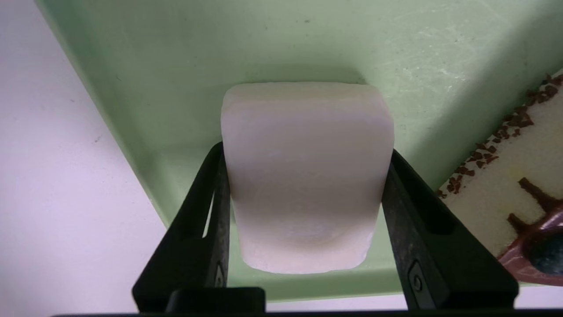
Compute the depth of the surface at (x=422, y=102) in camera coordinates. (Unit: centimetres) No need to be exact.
11 centimetres
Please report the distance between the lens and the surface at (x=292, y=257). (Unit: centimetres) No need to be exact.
13 centimetres
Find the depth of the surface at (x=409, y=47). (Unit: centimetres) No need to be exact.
10 centimetres
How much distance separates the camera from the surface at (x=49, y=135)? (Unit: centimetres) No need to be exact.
13 centimetres
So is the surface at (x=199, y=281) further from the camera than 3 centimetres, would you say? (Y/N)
Y
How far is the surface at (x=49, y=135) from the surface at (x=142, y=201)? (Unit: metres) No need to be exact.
0.05 metres
